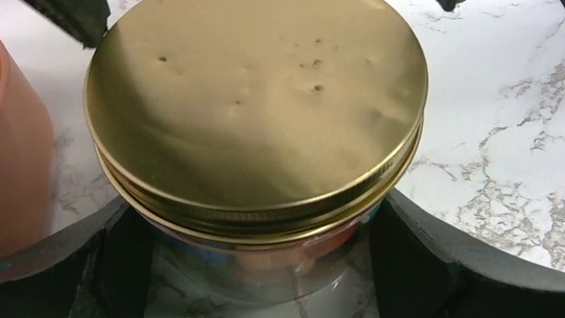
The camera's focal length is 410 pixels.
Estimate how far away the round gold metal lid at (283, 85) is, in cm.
9.3
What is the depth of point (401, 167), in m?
0.089
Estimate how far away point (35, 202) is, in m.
0.140
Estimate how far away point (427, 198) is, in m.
0.154
